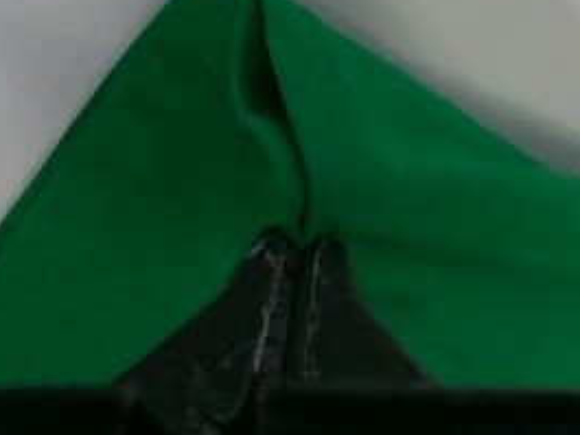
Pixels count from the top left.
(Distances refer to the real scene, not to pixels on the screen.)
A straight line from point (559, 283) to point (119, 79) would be 14.2 centimetres long.
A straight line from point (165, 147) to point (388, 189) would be 5.8 centimetres long.
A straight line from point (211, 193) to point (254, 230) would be 1.5 centimetres long.
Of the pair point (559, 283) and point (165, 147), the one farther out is point (559, 283).
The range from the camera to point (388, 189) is 22.3 centimetres.
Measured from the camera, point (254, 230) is 22.6 centimetres away.
